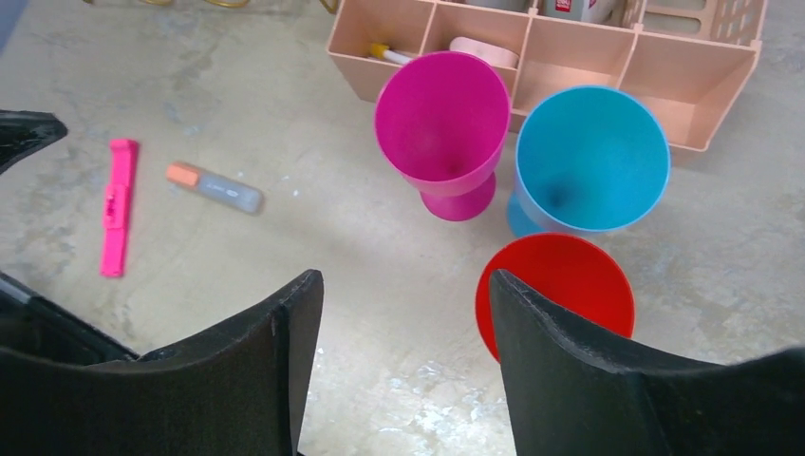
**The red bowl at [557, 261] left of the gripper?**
No

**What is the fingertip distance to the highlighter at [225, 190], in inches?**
14.0 in, roughly.

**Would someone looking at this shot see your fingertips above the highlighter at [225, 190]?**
No.

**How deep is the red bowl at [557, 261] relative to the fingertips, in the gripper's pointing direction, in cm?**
5.1 cm forward.

